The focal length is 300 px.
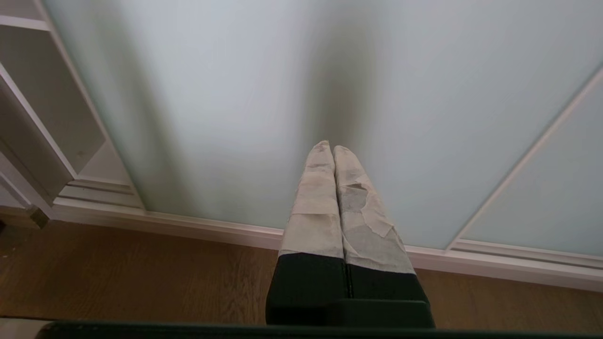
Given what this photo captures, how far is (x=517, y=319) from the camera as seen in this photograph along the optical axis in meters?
0.78

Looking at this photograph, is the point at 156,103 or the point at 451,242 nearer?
the point at 156,103

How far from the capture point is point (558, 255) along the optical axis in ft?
2.59

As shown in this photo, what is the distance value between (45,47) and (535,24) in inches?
36.45

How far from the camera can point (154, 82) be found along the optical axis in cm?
49.2

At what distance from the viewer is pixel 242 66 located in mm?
455

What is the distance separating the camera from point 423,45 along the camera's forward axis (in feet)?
1.33

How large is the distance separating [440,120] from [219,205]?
19.88 inches

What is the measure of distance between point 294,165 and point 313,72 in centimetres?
20.1

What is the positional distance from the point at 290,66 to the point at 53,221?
77.9 cm

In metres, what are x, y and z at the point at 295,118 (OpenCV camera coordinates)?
(-0.013, -0.089, 0.517)

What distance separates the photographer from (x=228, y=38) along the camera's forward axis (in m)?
0.43

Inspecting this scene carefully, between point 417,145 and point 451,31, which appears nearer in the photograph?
point 451,31

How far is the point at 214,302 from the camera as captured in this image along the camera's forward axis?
709mm

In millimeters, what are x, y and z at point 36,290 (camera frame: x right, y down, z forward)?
(-603, 270, 683)

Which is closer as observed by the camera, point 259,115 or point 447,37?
point 447,37

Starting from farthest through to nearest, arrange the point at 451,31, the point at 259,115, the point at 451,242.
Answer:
the point at 451,242, the point at 259,115, the point at 451,31

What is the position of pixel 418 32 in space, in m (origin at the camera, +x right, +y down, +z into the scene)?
(0.150, -0.182, 0.394)

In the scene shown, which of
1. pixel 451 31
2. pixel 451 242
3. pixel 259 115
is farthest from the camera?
pixel 451 242

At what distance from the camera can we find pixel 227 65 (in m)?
0.46

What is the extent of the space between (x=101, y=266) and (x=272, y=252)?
1.369 ft

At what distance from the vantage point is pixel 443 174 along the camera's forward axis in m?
0.58

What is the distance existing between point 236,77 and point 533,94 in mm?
445
